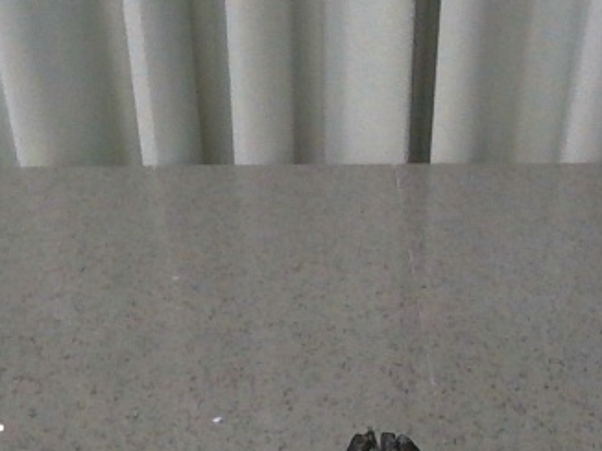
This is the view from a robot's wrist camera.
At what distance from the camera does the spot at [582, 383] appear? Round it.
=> About 15in.
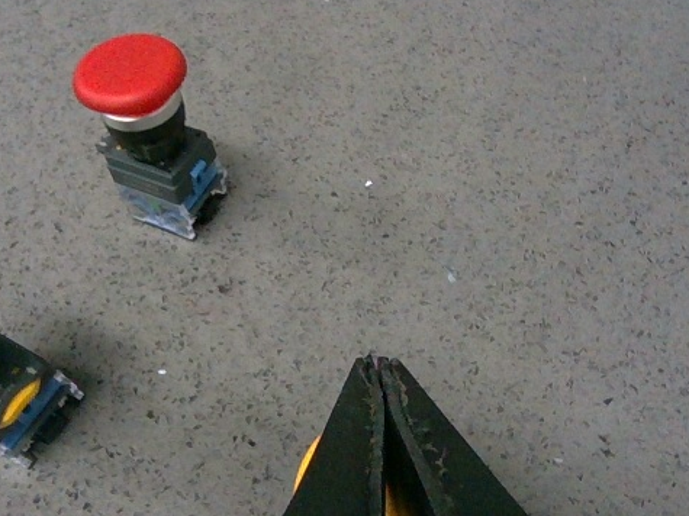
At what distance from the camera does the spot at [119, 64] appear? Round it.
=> About 7in.
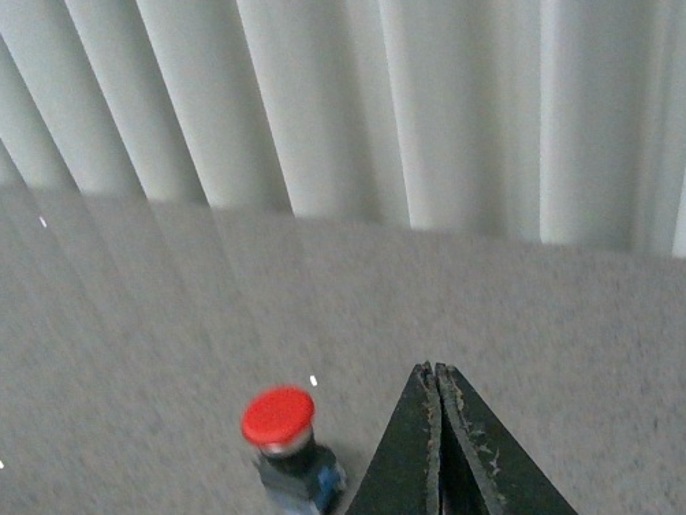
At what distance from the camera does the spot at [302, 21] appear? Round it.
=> About 21in.
